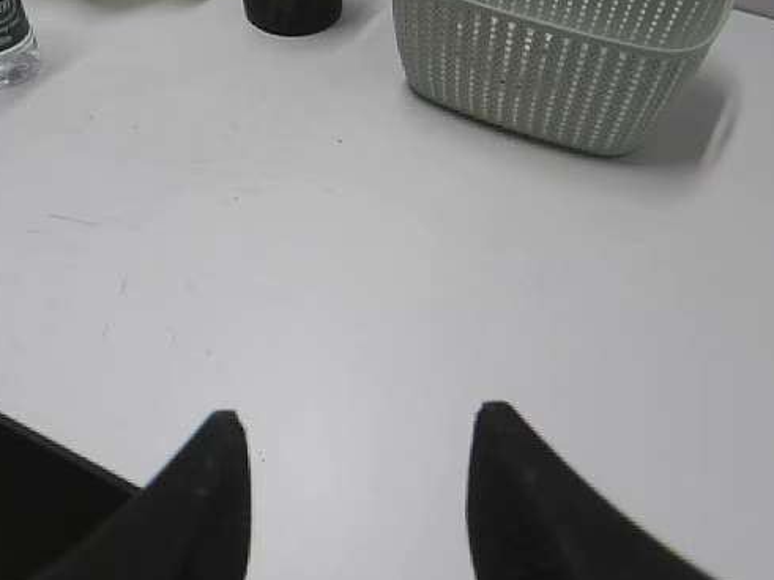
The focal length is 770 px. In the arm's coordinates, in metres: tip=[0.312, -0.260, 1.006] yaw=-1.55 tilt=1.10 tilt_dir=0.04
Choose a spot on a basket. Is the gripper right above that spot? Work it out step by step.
Basket: pixel (565, 38)
Where the gripper would land: below the picture
Offset right in the picture ≈ 0.117 m
Offset up in the picture ≈ 0.351 m
Picture right, in the arm's axes = (cos(yaw), sin(yaw)) = (cos(-1.55), sin(-1.55)) = (0.021, -1.000)
Picture up, in the arm's axes = (-sin(yaw), cos(yaw)) = (1.000, 0.021)
Move = offset right * picture right + offset up * picture up = 0.117 * (0.021, -1.000) + 0.351 * (1.000, 0.021) = (0.353, -0.110) m
Goal = tip + move = (0.312, -0.260) + (0.353, -0.110) = (0.665, -0.370) m
Length of the move = sqrt(0.353^2 + (-0.110)^2) = 0.370 m
Lined up (within 0.02 m)? 0.370 >= 0.02, so no
